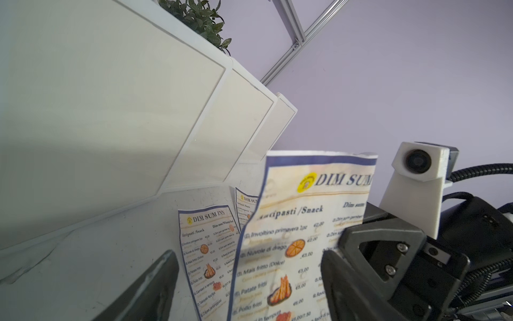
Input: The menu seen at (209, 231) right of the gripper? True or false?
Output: False.
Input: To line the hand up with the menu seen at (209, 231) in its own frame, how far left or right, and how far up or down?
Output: 3.0 in to the left; 6.5 in down.
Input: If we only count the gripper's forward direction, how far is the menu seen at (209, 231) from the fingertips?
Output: Approximately 6.6 in.
